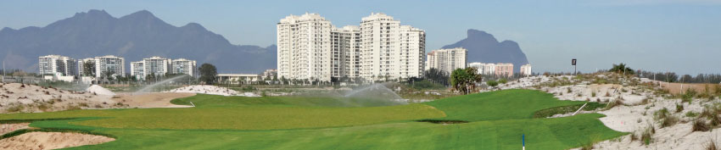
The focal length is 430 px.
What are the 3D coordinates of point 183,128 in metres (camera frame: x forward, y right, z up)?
(28.27, -11.65, -3.52)

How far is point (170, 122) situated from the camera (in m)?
31.0

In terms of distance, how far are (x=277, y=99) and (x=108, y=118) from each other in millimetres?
38812

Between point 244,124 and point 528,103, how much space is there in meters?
25.4

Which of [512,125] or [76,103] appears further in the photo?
[76,103]

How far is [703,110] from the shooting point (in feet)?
51.8

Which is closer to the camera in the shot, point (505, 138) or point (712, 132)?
point (712, 132)

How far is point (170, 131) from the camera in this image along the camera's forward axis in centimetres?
2542

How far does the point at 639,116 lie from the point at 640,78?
4787 centimetres

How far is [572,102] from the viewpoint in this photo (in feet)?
117

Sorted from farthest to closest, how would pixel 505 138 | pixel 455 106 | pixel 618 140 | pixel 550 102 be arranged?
1. pixel 455 106
2. pixel 550 102
3. pixel 505 138
4. pixel 618 140

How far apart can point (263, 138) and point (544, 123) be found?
1478cm

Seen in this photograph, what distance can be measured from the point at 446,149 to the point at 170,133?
15.9 meters

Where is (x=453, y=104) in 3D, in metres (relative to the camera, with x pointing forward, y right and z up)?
(46.88, 10.15, -3.24)

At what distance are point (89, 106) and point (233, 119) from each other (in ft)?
84.8

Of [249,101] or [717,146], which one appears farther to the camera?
[249,101]

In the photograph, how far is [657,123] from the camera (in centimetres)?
1642

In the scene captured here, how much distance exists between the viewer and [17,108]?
4100 centimetres

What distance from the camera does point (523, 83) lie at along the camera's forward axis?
73.6m

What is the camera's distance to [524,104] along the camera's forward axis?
39625 millimetres

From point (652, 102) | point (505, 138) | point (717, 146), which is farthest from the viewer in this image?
point (652, 102)

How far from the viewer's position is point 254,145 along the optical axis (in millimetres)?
20844

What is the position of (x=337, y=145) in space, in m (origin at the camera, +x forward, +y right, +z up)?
(20.34, -1.11, -3.34)
